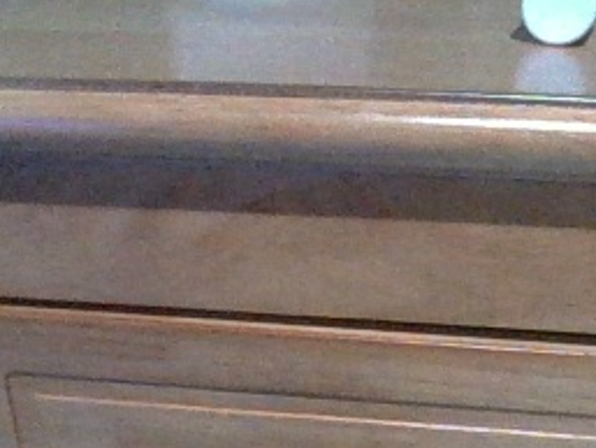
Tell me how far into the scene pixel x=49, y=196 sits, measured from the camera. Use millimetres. The camera is 358 millimetres from pixel x=49, y=196.
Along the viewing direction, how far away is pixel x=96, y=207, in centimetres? 35.8 centimetres or so.
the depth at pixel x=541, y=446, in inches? 14.9 inches from the camera.
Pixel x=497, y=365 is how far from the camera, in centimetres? Depth: 36.3 centimetres.
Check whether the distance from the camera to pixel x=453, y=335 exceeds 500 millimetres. no
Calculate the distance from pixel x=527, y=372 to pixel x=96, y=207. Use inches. Around 7.1 inches, point to point.
